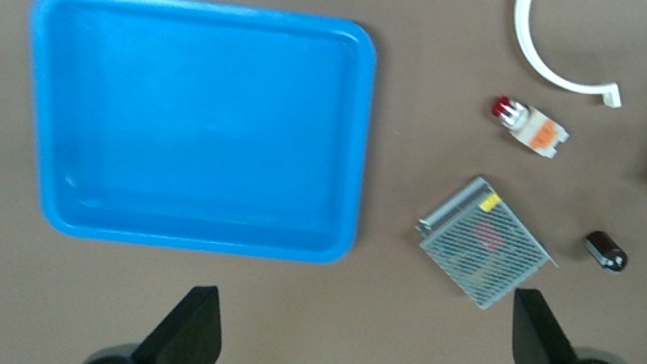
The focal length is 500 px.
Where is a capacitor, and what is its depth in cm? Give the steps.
Location: (606, 251)
Edge pixels: (589, 233), (622, 270)
Apparent size = √((622 - 589)² + (270 - 233)²) = 50 px
True size ≈ 5.3 cm
Distance from the camera = focal length · true size / apparent size = 500 · 5.3 / 50 = 53.0 cm
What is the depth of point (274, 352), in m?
0.612
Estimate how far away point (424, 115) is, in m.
0.543
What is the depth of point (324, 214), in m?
0.566
